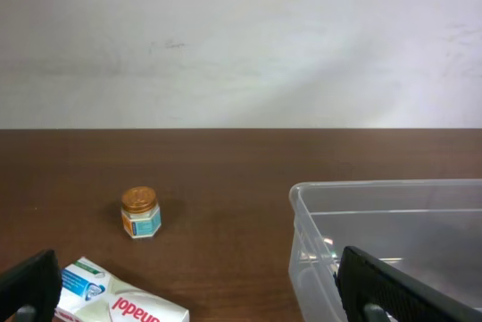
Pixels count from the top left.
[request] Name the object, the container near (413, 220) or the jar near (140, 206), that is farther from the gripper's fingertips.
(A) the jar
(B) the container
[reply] (B) the container
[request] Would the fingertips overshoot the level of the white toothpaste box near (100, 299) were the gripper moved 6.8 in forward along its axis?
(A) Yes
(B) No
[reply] (A) Yes
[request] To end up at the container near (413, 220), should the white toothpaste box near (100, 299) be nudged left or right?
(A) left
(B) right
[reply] (B) right
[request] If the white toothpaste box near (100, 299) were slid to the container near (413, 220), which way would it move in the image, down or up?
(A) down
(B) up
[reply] (B) up
